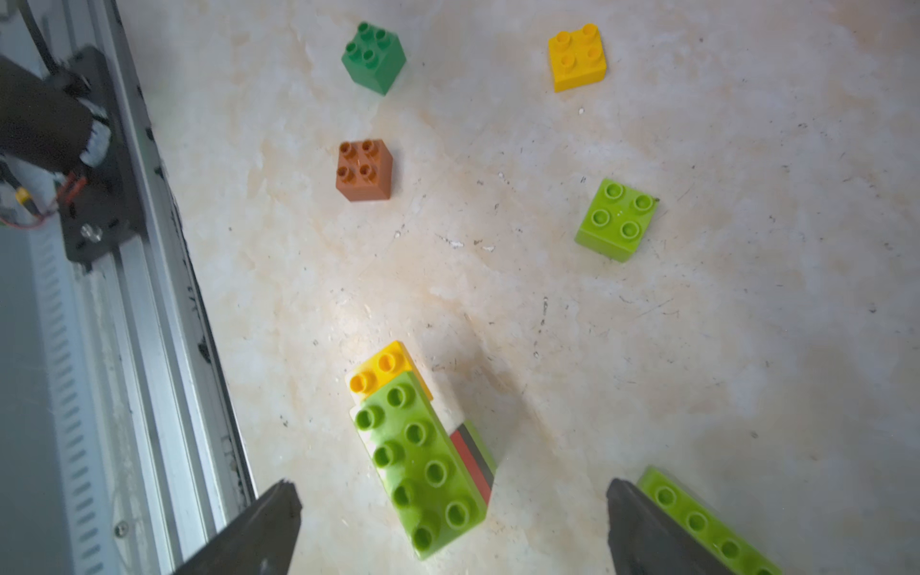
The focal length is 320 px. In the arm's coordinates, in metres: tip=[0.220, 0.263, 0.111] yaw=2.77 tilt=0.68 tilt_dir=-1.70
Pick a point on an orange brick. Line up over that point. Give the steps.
Orange brick: at (365, 160)
Going straight down, the gripper lands at: (488, 431)
Gap right in the image ≈ -0.079 m
Gap up in the image ≈ 0.162 m
Image right, in the arm's axes = (cos(yaw), sin(yaw)) = (cos(2.77), sin(2.77)) = (-0.932, 0.363)
Image up, in the arm's axes = (-sin(yaw), cos(yaw)) = (-0.363, -0.932)
Move = gap right · image right + gap up · image up = -0.079 · (-0.932, 0.363) + 0.162 · (-0.363, -0.932) = (0.015, -0.180) m
New position = tip + move = (0.220, 0.263) + (0.015, -0.180) = (0.235, 0.083) m
Length of the move = √(0.015² + (-0.180)²) = 0.181 m
Lined up to begin with (within 0.02 m)? 0.181 ≥ 0.02, so no
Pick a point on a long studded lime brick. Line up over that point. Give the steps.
Long studded lime brick: at (429, 486)
Going straight down, the gripper lands at: (488, 431)
Gap right in the image ≈ -0.018 m
Gap up in the image ≈ -0.010 m
Image right, in the arm's axes = (cos(yaw), sin(yaw)) = (cos(2.77), sin(2.77)) = (-0.932, 0.363)
Image up, in the arm's axes = (-sin(yaw), cos(yaw)) = (-0.363, -0.932)
Move = gap right · image right + gap up · image up = -0.018 · (-0.932, 0.363) + (-0.010) · (-0.363, -0.932) = (0.020, 0.003) m
New position = tip + move = (0.220, 0.263) + (0.020, 0.003) = (0.240, 0.266) m
Length of the move = √(0.020² + 0.003²) = 0.02022 m
Lined up to begin with (within 0.02 m)? 0.02022 ≥ 0.02, so no
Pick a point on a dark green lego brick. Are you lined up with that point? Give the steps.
Dark green lego brick: at (375, 56)
Going straight down, the gripper lands at: (488, 431)
Gap right in the image ≈ -0.074 m
Gap up in the image ≈ 0.234 m
Image right, in the arm's axes = (cos(yaw), sin(yaw)) = (cos(2.77), sin(2.77)) = (-0.932, 0.363)
Image up, in the arm's axes = (-sin(yaw), cos(yaw)) = (-0.363, -0.932)
Move = gap right · image right + gap up · image up = -0.074 · (-0.932, 0.363) + 0.234 · (-0.363, -0.932) = (-0.016, -0.245) m
New position = tip + move = (0.220, 0.263) + (-0.016, -0.245) = (0.204, 0.018) m
Length of the move = √((-0.016)² + (-0.245)²) = 0.246 m
Lined up (within 0.02 m)? 0.246 ≥ 0.02, so no
